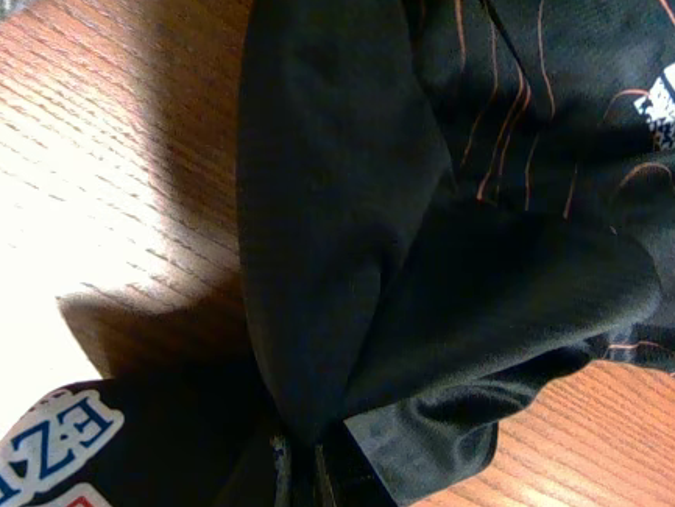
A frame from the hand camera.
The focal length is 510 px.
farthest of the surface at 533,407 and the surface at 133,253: surface at 533,407
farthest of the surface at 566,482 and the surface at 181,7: surface at 566,482
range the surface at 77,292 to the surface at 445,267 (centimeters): 10.7
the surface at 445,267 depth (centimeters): 15.2
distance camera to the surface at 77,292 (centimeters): 13.9
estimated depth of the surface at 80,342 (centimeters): 14.5
